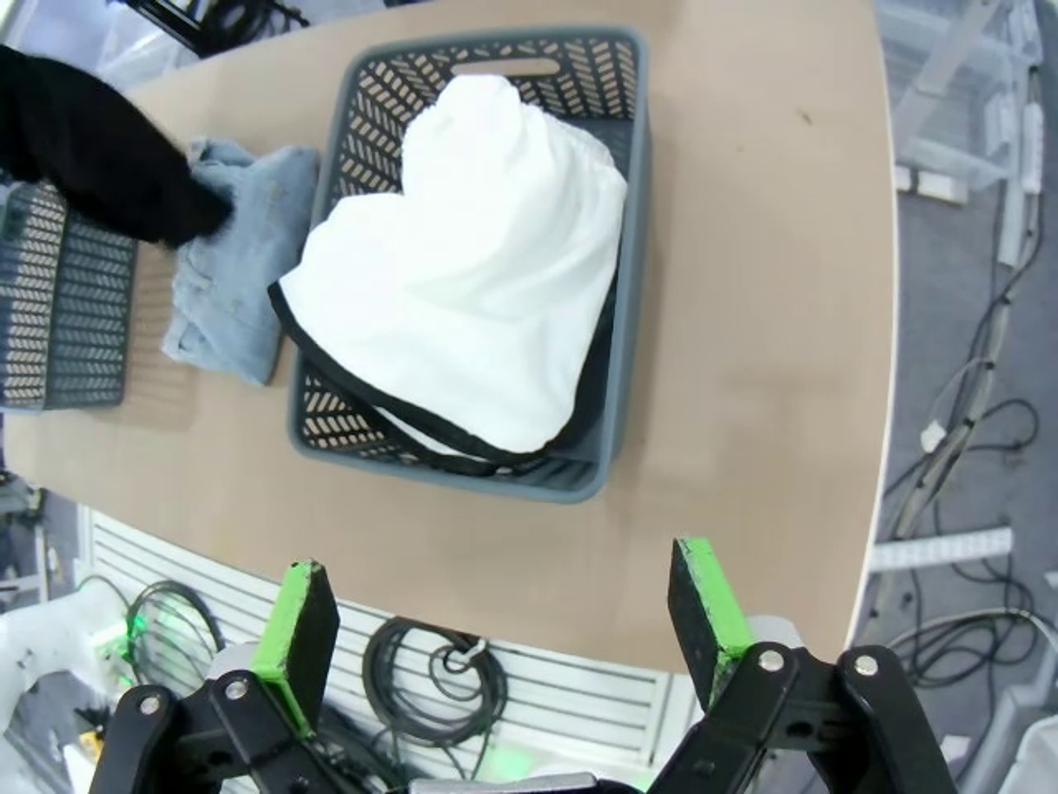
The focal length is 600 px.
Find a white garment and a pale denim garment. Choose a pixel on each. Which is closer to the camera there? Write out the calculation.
White garment: at (453, 293), depth ~ 33.3 cm
Pale denim garment: at (225, 326), depth ~ 51.5 cm
Compare the depths: 33.3 < 51.5
Answer: white garment
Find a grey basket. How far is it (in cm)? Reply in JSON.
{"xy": [597, 90], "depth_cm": 40.8}
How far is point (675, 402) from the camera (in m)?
0.44
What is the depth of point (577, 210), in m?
0.37
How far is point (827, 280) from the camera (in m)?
0.41
